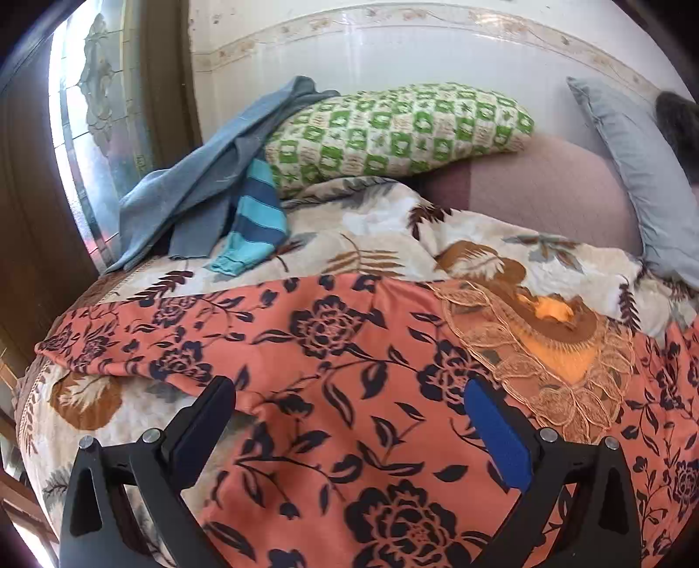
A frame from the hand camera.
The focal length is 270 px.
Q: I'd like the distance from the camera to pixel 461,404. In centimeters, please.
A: About 18 centimeters.
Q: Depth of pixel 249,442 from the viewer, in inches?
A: Pixel 249,442 sits about 5 inches away.
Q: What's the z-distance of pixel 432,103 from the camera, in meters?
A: Pixel 432,103 sits about 0.36 meters away.
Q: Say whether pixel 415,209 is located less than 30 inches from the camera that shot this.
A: yes
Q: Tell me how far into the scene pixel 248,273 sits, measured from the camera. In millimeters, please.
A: It's about 316 millimeters away.
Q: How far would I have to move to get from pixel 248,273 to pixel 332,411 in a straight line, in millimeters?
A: Looks like 216 millimeters.
